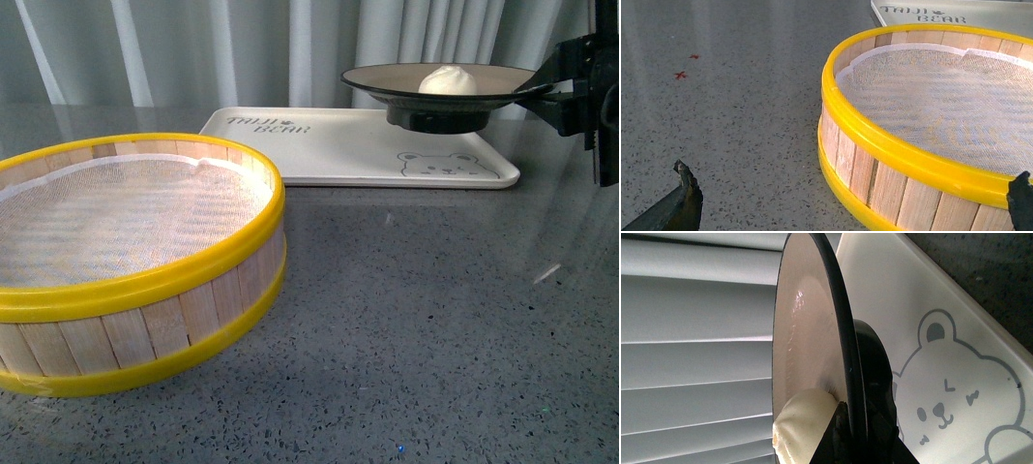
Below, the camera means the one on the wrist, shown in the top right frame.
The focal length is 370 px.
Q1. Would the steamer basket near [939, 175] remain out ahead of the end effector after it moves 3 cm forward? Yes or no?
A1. Yes.

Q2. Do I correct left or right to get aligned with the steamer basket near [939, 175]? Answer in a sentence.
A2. The steamer basket near [939, 175] lies to the gripper's right.

